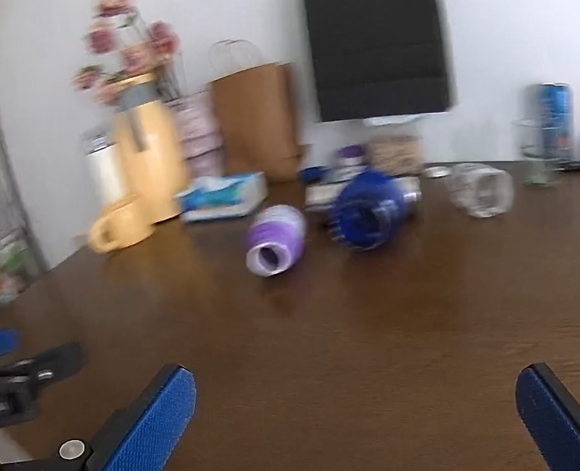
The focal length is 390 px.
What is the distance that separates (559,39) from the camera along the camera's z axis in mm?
549

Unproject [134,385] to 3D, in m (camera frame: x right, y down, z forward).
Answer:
(-0.157, 0.141, 0.336)

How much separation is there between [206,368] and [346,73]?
55.8cm

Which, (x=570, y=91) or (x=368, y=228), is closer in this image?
(x=368, y=228)

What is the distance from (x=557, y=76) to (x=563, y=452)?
31.02 inches

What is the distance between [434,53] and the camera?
576mm

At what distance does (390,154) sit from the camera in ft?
2.334

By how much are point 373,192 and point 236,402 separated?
0.913ft

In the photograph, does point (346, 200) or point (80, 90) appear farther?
point (80, 90)

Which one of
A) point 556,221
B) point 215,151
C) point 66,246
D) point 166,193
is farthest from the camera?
point 66,246

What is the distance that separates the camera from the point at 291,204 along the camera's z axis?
0.708 meters

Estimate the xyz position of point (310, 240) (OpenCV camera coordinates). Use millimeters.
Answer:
(29, 7, 545)

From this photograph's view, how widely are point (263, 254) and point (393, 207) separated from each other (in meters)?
0.162

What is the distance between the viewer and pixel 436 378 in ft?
0.863

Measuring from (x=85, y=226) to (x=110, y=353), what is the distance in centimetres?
122.0

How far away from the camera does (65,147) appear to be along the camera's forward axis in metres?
1.281

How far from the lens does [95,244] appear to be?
26.08 inches

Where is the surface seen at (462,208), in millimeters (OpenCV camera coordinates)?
(254, -42, 533)

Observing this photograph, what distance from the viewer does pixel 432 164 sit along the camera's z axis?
30.15 inches

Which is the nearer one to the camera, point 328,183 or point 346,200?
point 346,200

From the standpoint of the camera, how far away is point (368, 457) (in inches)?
8.53

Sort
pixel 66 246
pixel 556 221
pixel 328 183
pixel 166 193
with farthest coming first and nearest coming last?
pixel 66 246 → pixel 166 193 → pixel 328 183 → pixel 556 221

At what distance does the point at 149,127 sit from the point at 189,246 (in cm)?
28.1
